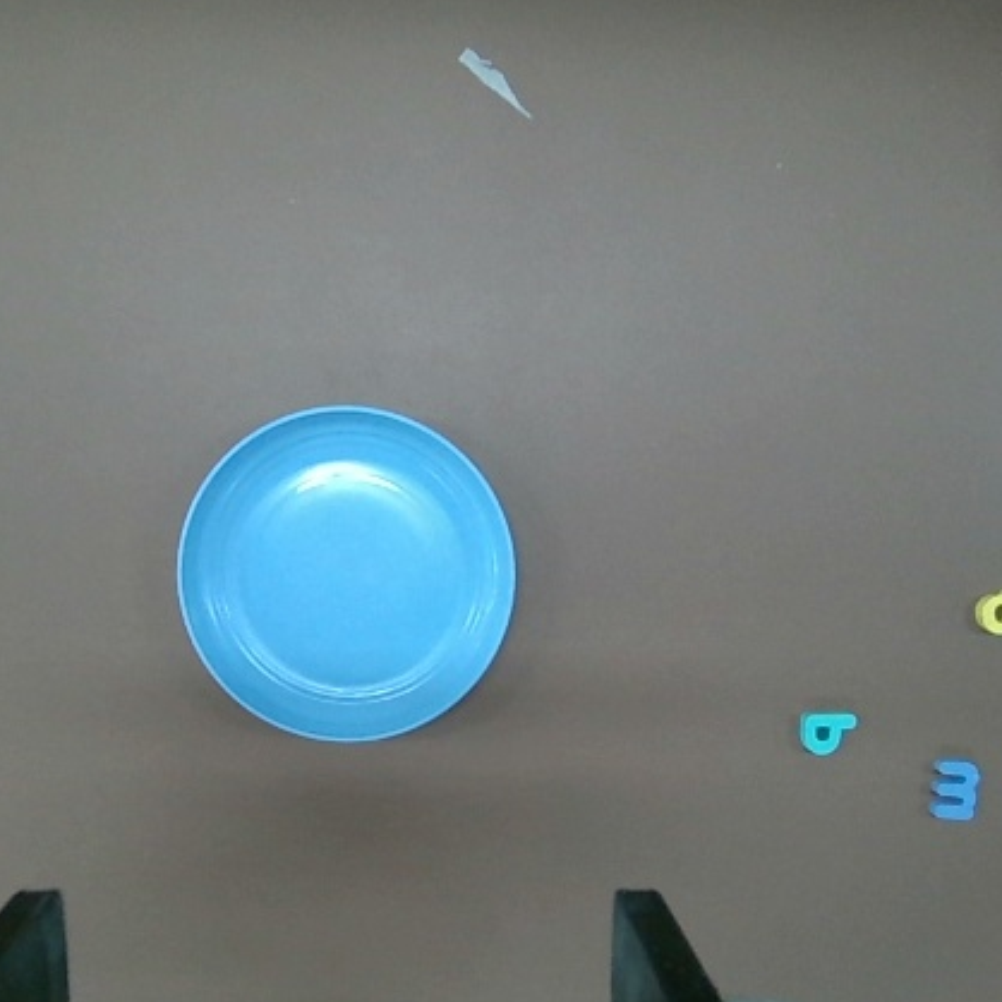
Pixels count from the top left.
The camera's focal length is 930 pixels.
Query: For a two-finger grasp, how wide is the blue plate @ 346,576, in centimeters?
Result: 19.8 centimeters
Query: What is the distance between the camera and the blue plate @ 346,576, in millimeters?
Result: 561 millimeters
